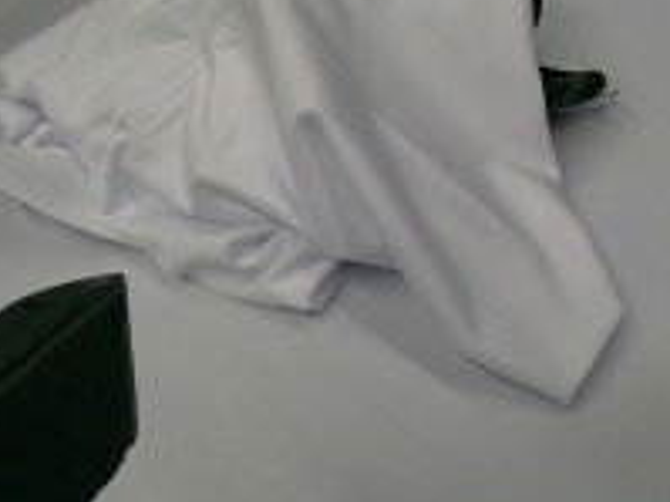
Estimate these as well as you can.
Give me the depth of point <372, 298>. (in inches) 9.4 in
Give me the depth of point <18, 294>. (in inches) 10.3 in
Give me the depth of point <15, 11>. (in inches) 15.6 in
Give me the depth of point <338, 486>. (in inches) 7.8 in
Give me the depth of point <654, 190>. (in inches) 9.8 in
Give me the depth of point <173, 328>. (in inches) 9.5 in
